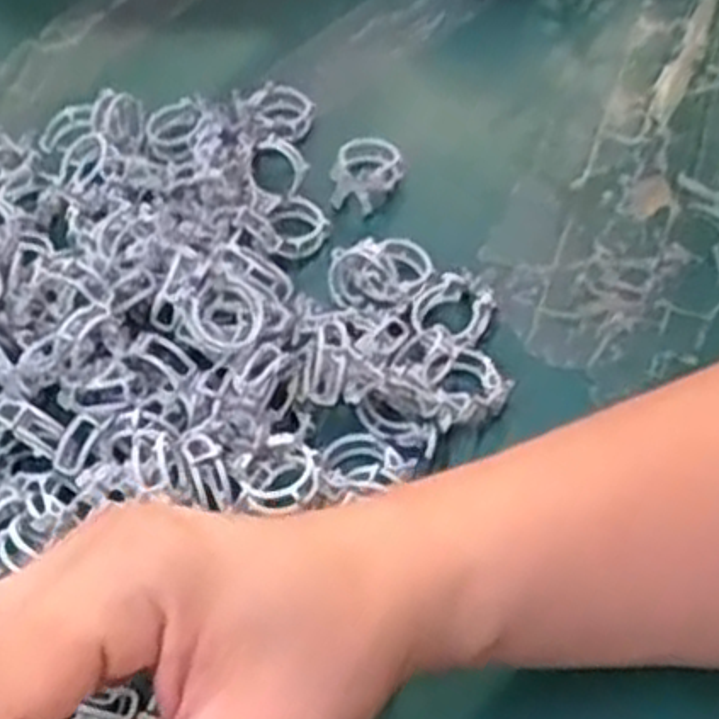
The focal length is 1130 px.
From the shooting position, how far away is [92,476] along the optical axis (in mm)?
341

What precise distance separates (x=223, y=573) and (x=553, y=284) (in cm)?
22.2

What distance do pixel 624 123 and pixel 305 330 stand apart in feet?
0.549

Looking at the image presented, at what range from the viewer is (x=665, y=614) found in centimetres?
28.3

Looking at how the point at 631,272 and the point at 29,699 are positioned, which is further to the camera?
the point at 631,272

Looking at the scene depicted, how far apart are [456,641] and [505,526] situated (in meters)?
0.030

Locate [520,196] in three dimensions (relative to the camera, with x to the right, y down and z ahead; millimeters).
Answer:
(61, -62, 444)

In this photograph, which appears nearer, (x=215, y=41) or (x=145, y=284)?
(x=145, y=284)

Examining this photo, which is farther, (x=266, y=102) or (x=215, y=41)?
(x=215, y=41)

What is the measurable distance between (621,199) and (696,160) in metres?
0.036

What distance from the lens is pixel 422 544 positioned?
0.845ft

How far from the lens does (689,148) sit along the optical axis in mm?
450

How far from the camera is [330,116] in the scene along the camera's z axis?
475 millimetres

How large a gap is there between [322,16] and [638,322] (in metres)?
0.209

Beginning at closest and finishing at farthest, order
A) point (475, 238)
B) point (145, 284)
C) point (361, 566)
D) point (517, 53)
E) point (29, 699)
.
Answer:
point (29, 699) → point (361, 566) → point (145, 284) → point (475, 238) → point (517, 53)

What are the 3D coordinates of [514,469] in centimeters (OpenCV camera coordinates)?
(3.9, 2.9, 29.1)

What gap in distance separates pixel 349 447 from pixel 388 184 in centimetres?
11.8

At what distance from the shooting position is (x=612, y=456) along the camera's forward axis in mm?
297

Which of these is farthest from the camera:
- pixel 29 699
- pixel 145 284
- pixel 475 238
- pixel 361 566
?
pixel 475 238

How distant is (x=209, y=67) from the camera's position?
50.3 centimetres

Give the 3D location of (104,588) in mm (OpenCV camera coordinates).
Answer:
(-50, 45, 218)

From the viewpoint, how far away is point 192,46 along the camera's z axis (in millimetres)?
511

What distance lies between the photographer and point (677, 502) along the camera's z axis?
0.932 feet
